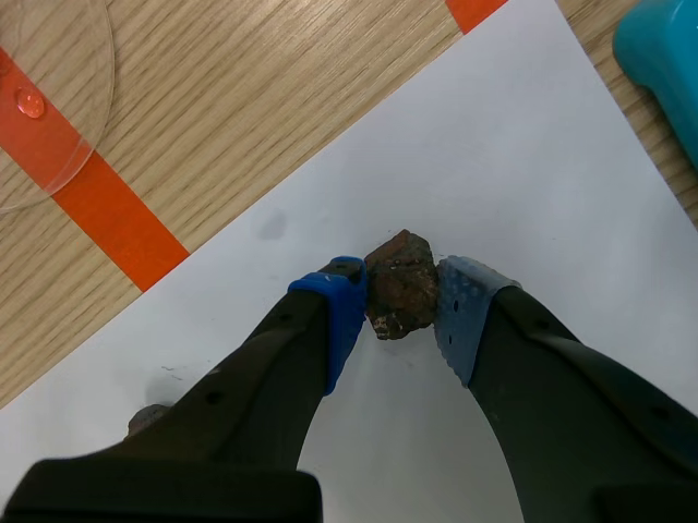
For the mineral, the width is 2cm.
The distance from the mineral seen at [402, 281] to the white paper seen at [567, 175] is 5cm.
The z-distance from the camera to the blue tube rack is 10cm.
